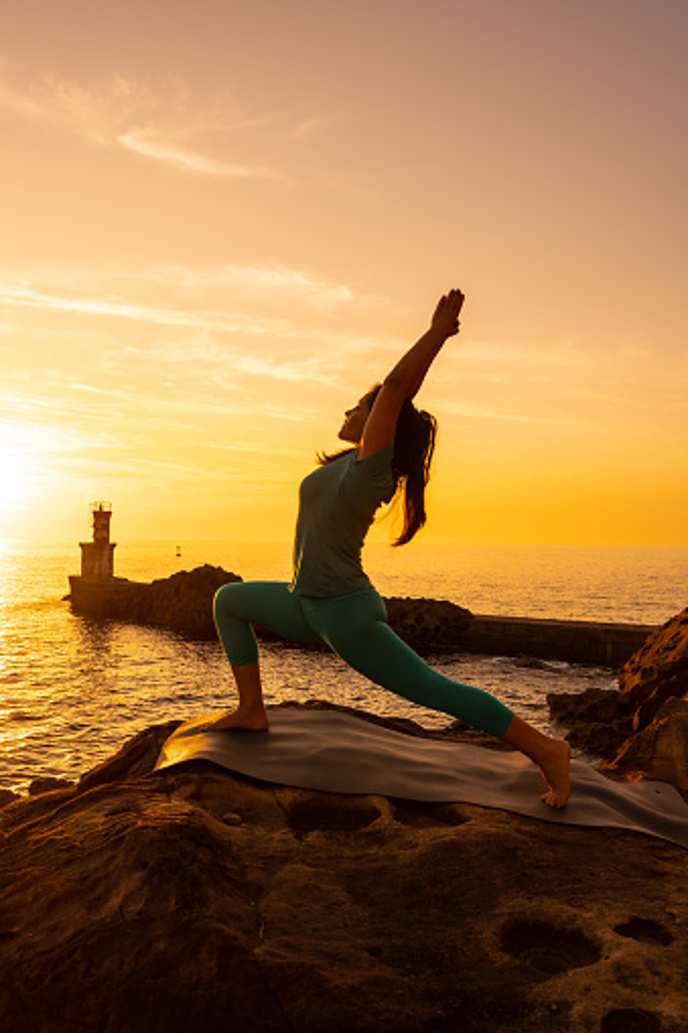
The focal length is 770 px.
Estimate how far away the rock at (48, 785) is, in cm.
635.5
